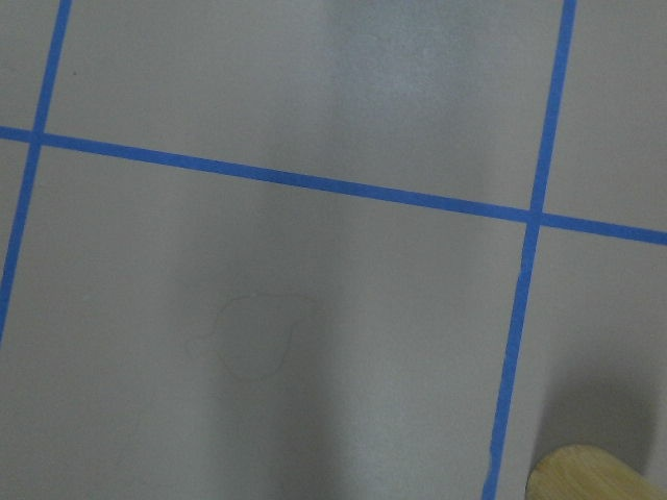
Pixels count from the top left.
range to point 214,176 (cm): 38
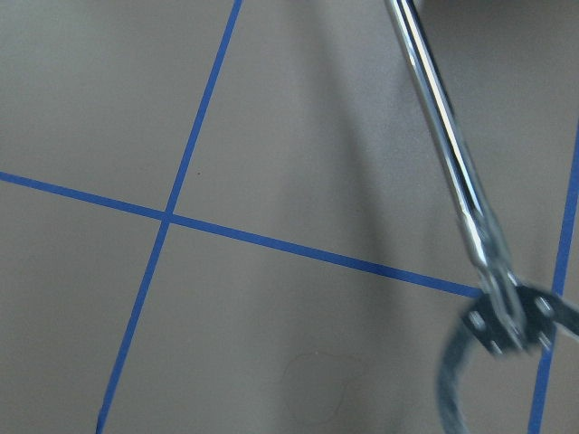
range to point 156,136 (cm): 49
